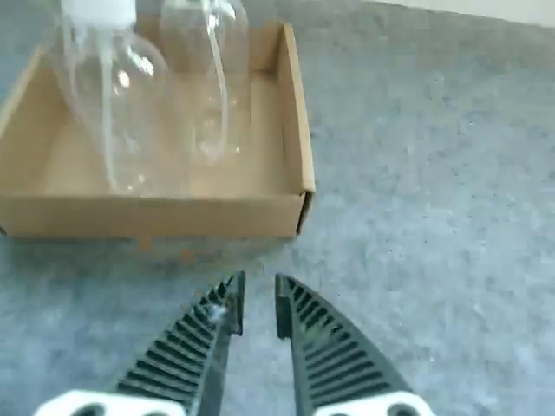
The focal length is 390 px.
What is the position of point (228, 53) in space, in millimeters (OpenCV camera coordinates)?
(-29, -76, 191)

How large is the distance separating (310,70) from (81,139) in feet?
0.57

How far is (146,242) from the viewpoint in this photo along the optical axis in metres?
0.20

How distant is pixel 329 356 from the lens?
91 mm

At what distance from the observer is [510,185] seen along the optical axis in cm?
25.4

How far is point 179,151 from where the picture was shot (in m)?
0.24

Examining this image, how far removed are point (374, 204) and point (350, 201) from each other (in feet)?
0.05

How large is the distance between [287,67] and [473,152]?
0.456 feet

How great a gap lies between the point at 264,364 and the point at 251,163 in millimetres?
120

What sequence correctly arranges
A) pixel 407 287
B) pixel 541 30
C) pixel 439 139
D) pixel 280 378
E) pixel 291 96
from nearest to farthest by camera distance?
pixel 280 378
pixel 407 287
pixel 291 96
pixel 439 139
pixel 541 30

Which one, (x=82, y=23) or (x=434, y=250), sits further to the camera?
(x=434, y=250)

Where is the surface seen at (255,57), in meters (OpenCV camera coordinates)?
(-0.023, -0.111, 0.288)

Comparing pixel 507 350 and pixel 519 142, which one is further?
pixel 519 142

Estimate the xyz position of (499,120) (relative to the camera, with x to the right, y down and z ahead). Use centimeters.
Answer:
(15.8, -6.5, 29.3)

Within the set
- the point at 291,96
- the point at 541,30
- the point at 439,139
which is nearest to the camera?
the point at 291,96

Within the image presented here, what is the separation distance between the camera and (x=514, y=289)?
208mm

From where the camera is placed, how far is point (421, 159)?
26.0 cm

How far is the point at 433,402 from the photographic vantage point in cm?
17.1

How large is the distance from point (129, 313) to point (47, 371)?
0.04 meters

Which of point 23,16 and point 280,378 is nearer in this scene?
point 280,378

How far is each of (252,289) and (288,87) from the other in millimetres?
128

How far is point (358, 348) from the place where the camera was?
92mm

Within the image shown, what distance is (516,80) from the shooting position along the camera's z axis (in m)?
0.33
